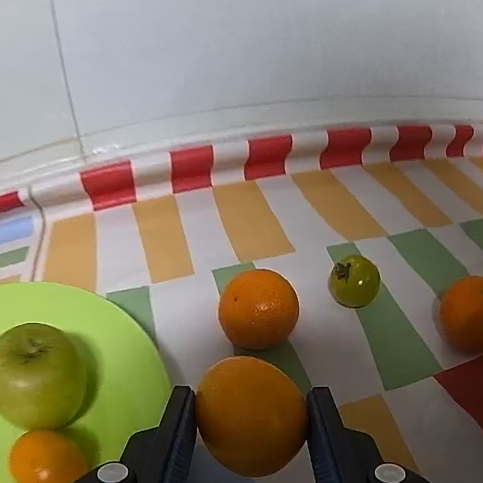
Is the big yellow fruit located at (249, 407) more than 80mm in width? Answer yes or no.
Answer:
no
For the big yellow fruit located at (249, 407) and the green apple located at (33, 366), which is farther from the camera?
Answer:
green apple
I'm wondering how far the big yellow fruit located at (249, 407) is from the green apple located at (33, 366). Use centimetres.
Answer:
9.8
